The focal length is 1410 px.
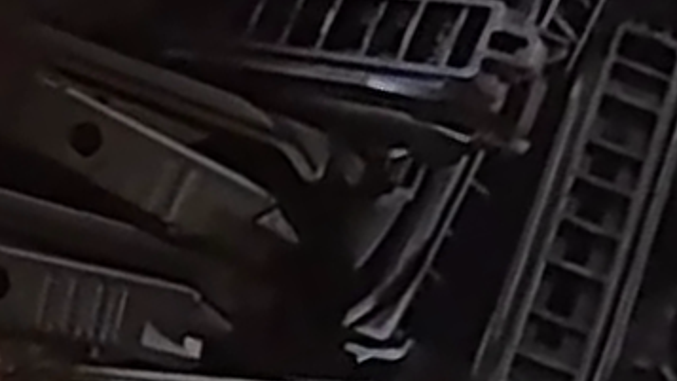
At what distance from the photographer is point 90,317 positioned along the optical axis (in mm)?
222

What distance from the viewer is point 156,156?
0.223 metres

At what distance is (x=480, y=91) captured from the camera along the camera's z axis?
0.202m

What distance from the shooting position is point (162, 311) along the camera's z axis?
22.2 centimetres

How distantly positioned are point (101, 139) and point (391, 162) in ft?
0.154

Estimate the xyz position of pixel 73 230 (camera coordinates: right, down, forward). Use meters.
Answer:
(-0.042, 0.006, 0.222)

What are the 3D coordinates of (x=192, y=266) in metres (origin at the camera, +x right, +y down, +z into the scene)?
(-0.023, 0.012, 0.222)

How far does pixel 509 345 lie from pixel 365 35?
0.172ft

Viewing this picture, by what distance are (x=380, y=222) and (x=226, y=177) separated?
2.6 cm

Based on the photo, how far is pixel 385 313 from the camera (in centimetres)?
22.0

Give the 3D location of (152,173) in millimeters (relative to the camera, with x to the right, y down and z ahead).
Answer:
(-30, -3, 223)

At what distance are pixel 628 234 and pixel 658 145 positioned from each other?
0.018 m

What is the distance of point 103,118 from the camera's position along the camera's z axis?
0.225 meters

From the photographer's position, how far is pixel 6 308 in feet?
0.725

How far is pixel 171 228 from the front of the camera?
0.222 meters

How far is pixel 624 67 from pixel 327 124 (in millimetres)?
53

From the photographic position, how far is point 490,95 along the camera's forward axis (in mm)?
202
